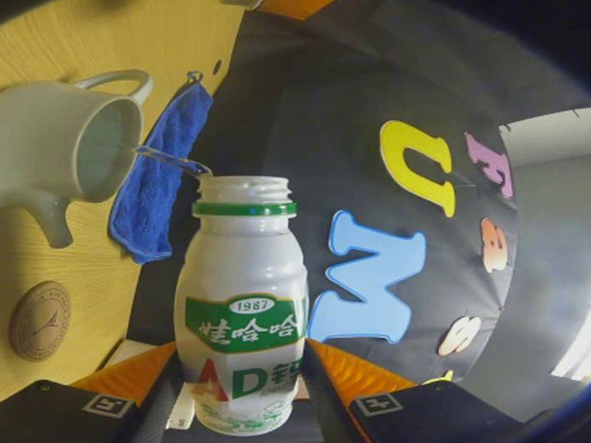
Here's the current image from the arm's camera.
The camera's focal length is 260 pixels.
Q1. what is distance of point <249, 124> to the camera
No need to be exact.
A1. About 54 cm

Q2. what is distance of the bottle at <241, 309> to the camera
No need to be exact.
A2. About 9 cm

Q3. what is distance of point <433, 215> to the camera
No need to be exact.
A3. About 62 cm

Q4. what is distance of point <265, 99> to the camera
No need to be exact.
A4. About 55 cm

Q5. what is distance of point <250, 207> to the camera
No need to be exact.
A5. About 9 cm

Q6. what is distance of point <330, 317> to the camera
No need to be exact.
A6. About 56 cm

